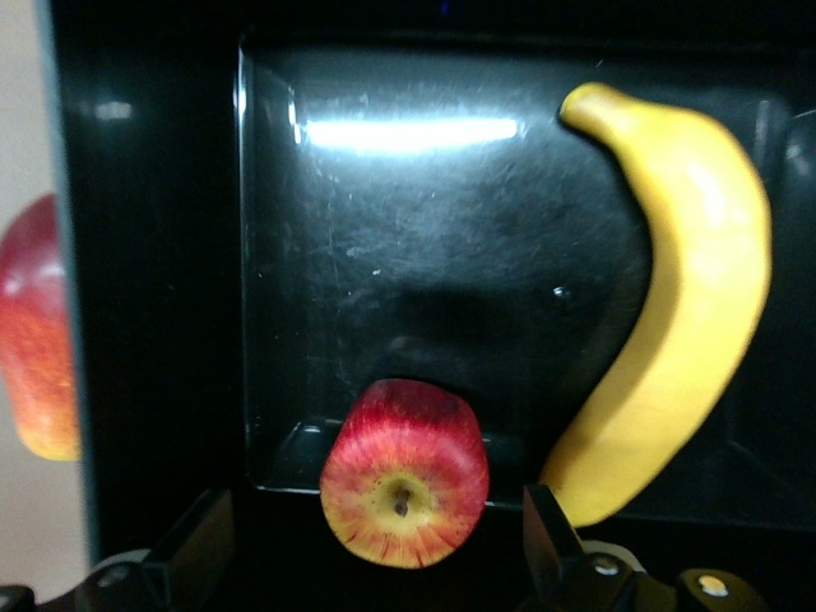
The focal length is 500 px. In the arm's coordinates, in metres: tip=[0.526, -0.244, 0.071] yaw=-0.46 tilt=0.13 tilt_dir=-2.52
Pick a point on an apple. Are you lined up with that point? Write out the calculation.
Apple: pixel (403, 473)
Spot straight below the gripper: (387, 469)
Offset right in the image ≈ 0.007 m
Offset up in the image ≈ -0.002 m
Image right, in the arm's axes = (cos(yaw), sin(yaw)) = (cos(-0.46), sin(-0.46)) = (0.896, -0.444)
Image up, in the arm's axes = (-sin(yaw), cos(yaw)) = (0.444, 0.896)
Move = offset right × image right + offset up × image up = 0.007 × (0.896, -0.444) + (-0.002) × (0.444, 0.896) = (0.005, -0.005) m
New position = tip + move = (0.526, -0.244) + (0.005, -0.005) = (0.531, -0.249) m
Distance to move = √(0.005² + (-0.005)²) = 0.007 m
Lined up (within 0.02 m)? 0.007 < 0.02, so yes
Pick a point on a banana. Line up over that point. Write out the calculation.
Banana: pixel (689, 293)
Spot straight below the gripper: (387, 469)
Offset right in the image ≈ 0.118 m
Offset up in the image ≈ 0.059 m
Image right, in the arm's axes = (cos(yaw), sin(yaw)) = (cos(-0.46), sin(-0.46)) = (0.896, -0.444)
Image up, in the arm's axes = (-sin(yaw), cos(yaw)) = (0.444, 0.896)
Move = offset right × image right + offset up × image up = 0.118 × (0.896, -0.444) + 0.059 × (0.444, 0.896) = (0.132, 0.000) m
New position = tip + move = (0.526, -0.244) + (0.132, 0.000) = (0.658, -0.244) m
Distance to move = √(0.132² + 0.000²) = 0.132 m
Lined up already (within 0.02 m)? 0.132 ≥ 0.02, so no
